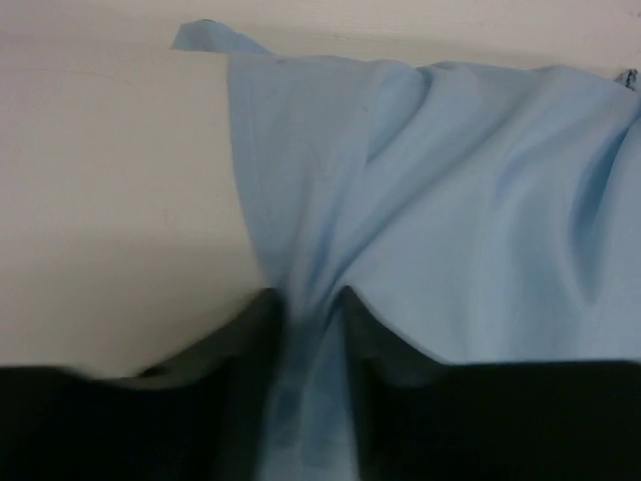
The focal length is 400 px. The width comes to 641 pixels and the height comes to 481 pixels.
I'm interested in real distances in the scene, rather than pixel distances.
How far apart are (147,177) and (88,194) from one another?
0.022m

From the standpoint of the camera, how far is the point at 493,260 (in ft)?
0.516

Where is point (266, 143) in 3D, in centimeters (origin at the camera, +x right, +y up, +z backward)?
(-2.2, 3.9, -15.7)

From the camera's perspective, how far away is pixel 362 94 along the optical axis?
0.165m

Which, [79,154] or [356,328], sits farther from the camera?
[79,154]

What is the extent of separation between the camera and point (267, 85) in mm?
167

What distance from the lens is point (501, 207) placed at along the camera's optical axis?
16.2 cm

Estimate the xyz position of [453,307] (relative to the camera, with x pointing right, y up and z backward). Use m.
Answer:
(0.049, -0.024, -0.147)

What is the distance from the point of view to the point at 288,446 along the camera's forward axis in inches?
5.02

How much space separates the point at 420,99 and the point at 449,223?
2.36 inches

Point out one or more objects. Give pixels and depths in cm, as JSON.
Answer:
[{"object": "pillowcase", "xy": [451, 200], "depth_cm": 15.5}]

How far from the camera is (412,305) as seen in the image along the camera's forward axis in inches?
5.69

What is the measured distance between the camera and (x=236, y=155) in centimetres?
15.5

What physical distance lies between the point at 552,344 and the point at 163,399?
15.7 cm

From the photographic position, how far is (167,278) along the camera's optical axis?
0.142 m

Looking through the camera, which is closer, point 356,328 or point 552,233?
point 356,328
